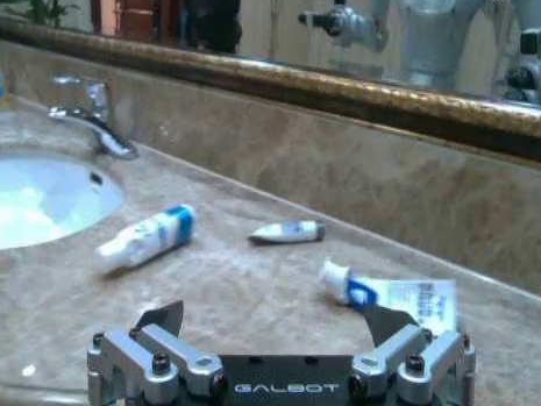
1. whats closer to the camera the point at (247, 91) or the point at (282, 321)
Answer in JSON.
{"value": "point at (282, 321)"}
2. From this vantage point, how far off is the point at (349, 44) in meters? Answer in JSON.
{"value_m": 1.326}
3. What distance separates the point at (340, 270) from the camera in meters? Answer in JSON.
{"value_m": 0.451}
